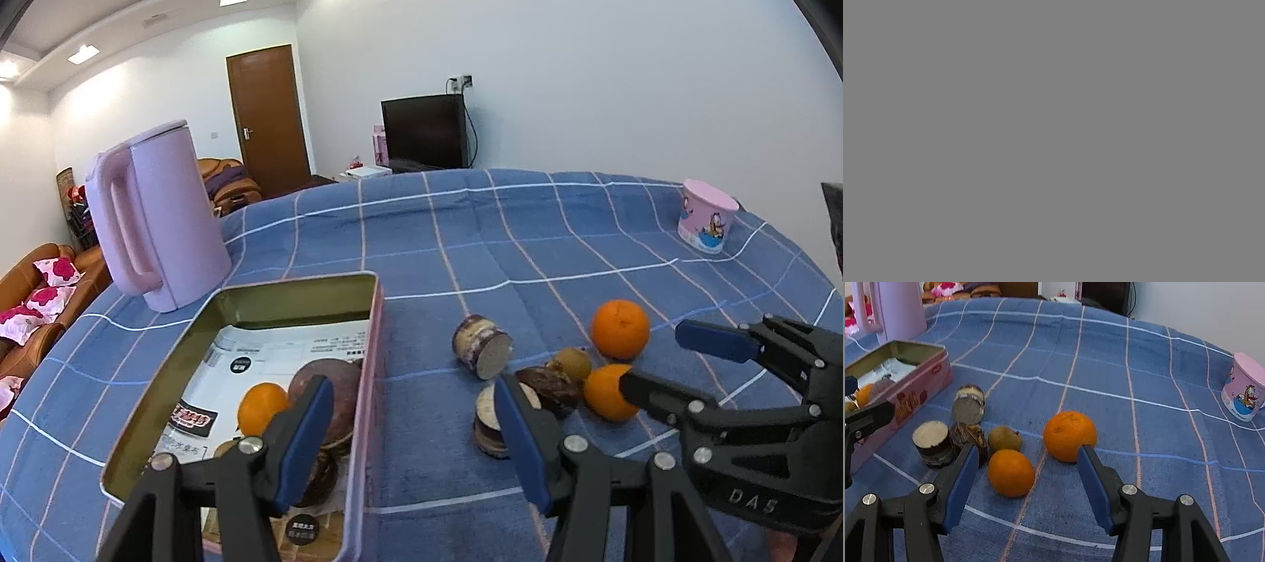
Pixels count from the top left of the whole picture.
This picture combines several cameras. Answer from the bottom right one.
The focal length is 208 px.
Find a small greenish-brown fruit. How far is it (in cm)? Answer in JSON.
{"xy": [1005, 439], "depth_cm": 17.1}
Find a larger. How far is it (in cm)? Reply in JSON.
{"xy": [1070, 435], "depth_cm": 16.0}
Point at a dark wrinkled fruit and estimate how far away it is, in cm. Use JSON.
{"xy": [968, 435], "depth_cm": 15.9}
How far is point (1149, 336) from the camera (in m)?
0.323
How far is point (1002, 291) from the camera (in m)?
3.965
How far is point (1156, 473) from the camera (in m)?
0.153
